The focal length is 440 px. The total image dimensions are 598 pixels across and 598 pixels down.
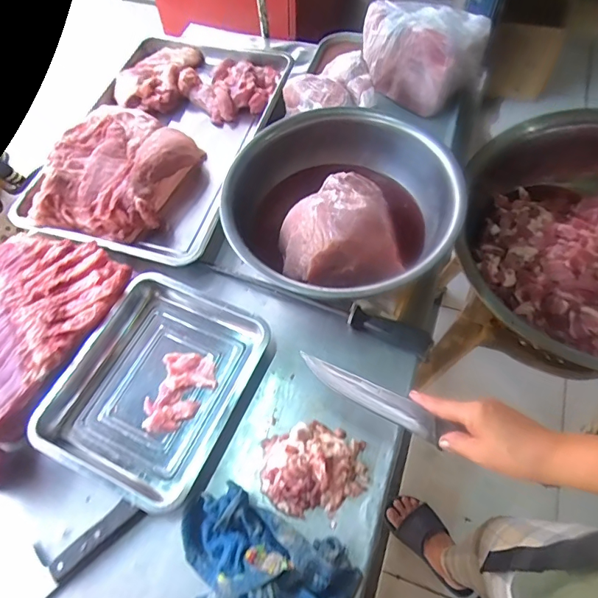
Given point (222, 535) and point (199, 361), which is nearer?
point (222, 535)

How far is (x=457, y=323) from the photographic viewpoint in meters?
0.999

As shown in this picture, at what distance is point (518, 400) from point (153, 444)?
41.50 inches

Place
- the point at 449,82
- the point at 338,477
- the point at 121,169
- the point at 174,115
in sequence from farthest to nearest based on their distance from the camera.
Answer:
the point at 174,115 > the point at 449,82 > the point at 121,169 > the point at 338,477

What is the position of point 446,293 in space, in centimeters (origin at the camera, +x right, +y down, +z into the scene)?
(49.1, -1.8, 147.3)

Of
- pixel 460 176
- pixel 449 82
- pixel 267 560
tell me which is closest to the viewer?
pixel 267 560

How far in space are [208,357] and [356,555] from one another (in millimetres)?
347

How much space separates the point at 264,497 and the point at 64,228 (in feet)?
1.910

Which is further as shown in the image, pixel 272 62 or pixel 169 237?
pixel 272 62

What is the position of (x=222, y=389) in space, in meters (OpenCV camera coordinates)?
(-0.120, 0.141, 0.688)

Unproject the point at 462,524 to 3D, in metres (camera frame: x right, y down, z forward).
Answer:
(0.422, 0.582, 1.141)

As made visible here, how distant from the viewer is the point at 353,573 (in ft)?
1.765

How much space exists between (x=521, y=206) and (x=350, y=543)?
849mm

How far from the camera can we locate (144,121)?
0.905 metres

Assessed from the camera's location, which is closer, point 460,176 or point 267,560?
point 267,560

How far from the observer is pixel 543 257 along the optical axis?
35.71 inches

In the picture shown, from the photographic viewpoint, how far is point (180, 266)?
77.0cm

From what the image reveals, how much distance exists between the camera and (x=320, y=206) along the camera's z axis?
0.677 metres

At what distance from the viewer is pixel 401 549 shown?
1.123 metres

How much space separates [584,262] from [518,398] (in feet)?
1.819

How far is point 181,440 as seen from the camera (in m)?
0.653

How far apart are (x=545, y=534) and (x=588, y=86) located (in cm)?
246.6

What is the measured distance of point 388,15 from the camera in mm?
863
